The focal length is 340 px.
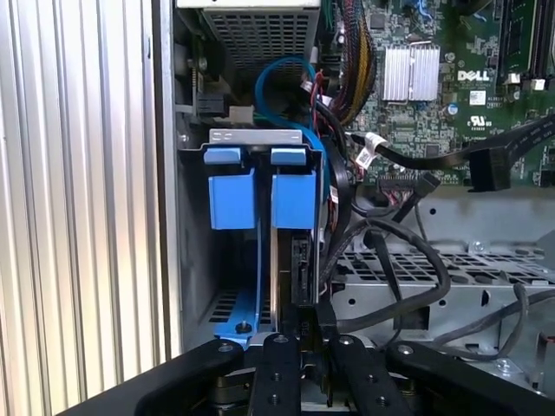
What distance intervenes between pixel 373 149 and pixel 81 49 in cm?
28.1

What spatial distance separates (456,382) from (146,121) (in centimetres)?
31.4

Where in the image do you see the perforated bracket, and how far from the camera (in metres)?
[415,276], 0.244 metres

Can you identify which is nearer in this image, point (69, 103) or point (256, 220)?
point (256, 220)

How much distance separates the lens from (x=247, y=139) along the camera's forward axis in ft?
0.53

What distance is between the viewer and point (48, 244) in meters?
0.33

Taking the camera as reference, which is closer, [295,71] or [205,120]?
[205,120]

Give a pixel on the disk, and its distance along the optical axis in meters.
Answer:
(293,200), 0.165 meters

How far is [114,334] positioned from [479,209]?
37.3cm

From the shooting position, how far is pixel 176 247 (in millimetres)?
159

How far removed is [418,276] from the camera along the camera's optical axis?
24.4cm

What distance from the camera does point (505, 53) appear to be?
27.3cm

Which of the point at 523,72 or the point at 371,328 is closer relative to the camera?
the point at 371,328

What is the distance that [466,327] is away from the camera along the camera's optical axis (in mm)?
218

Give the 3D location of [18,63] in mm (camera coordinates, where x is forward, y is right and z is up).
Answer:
(312, -239, 136)

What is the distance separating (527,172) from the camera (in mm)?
294

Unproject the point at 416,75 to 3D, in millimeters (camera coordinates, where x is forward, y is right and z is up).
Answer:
(278, 113, 111)

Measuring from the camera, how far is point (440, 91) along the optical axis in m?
0.28

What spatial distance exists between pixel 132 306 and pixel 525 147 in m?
0.34
